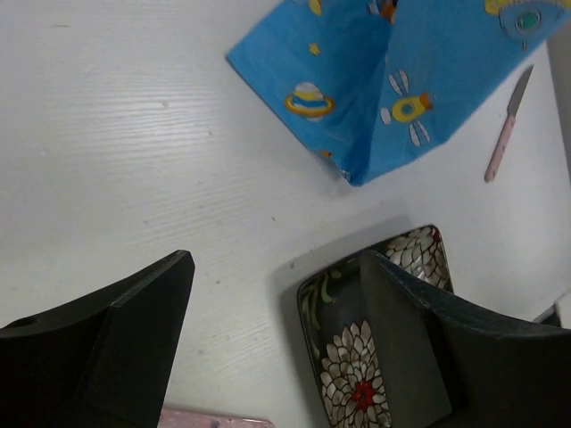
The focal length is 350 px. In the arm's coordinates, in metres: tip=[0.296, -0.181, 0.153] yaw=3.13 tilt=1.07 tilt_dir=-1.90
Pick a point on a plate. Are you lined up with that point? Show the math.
Plate: at (356, 374)
Spot straight below the gripper: (191, 254)
Error right in the image ~ 0.161 m
Error up in the image ~ -0.118 m
Image right, in the arm's axes = (cos(yaw), sin(yaw)) = (cos(3.13), sin(3.13)) = (-1.000, 0.012)
Image up, in the arm's axes = (-sin(yaw), cos(yaw)) = (-0.012, -1.000)
Move = error right * image right + error up * image up = 0.161 * (-1.000, 0.012) + (-0.118) * (-0.012, -1.000) = (-0.160, 0.120) m
Goal = tip + move = (0.296, -0.181) + (-0.160, 0.120) = (0.136, -0.061) m
Distance to move = sqrt((-0.160)**2 + 0.120**2) = 0.200 m
Lined up (within 0.02 m)? 0.200 >= 0.02, so no
